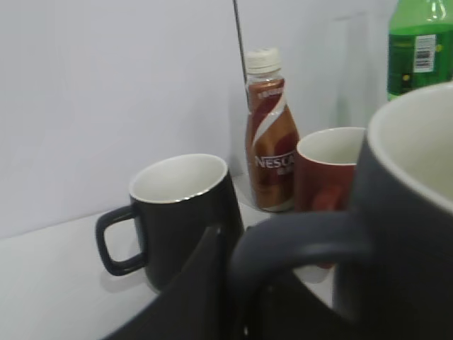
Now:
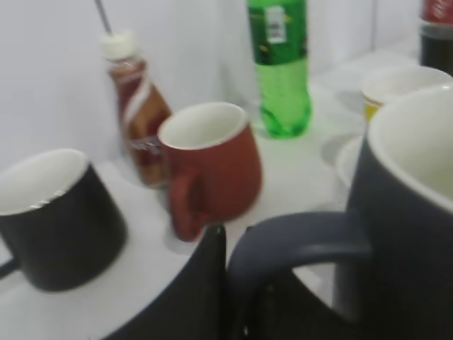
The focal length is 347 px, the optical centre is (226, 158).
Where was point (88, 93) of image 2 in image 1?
[212, 113]
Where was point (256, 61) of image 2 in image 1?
[391, 92]
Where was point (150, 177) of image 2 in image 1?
[267, 199]
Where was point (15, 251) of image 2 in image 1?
[148, 245]
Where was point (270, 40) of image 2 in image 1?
[414, 69]
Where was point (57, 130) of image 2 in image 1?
[178, 145]
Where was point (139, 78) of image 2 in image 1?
[277, 94]
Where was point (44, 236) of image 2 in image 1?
[179, 233]
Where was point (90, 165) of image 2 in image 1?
[228, 172]
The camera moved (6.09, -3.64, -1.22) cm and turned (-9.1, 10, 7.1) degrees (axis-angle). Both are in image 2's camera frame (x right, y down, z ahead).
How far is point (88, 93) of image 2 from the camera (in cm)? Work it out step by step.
Match in image 1: (212, 113)
Lens distortion: small
With the camera's turn undone = (212, 113) rotated by (9.1, -10, -7.1) degrees = (139, 60)
Shift in x = 139 - 88 = 51 px
Pixels from centre = 139 - 226 = -87 px
Depth = (focal length * move right - pixels from centre * move ahead) / shift = (347 * 6.09 - (-87) * (-1.22)) / 51 = (2113.23 - 106.14) / 51 = 2007.09 / 51 = 39.4 cm
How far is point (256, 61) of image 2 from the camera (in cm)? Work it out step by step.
Match in image 1: (391, 92)
Lens distortion: small
With the camera's turn undone = (391, 92) rotated by (9.1, -10, -7.1) degrees = (315, 23)
Shift in x = 315 - 256 = 59 px
Pixels from centre = 315 - 226 = 89 px
Depth = (focal length * move right - pixels from centre * move ahead) / shift = (347 * 6.09 - 89 * (-1.22)) / 59 = (2113.23 - (-108.58)) / 59 = 2221.81 / 59 = 37.7 cm
